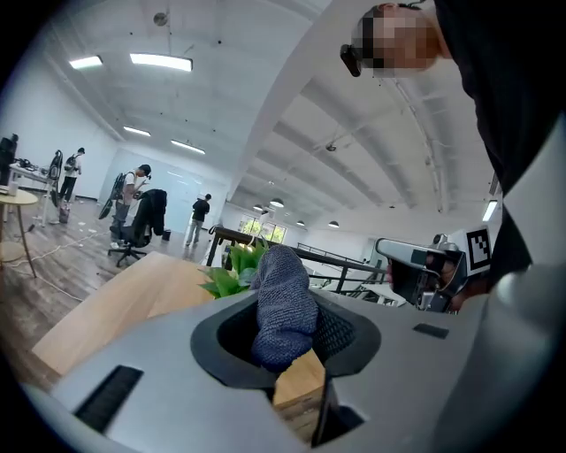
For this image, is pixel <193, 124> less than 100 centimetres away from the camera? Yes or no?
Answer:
no
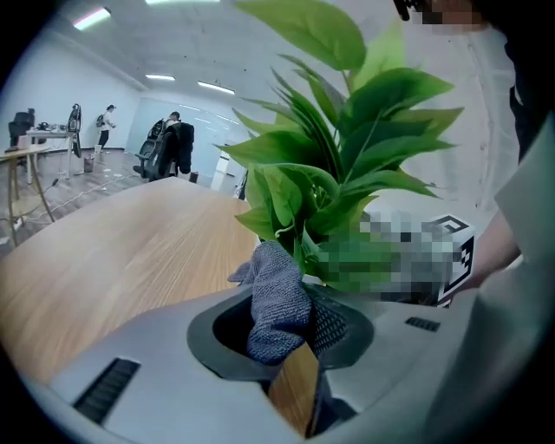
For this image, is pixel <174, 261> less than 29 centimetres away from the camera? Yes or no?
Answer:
yes
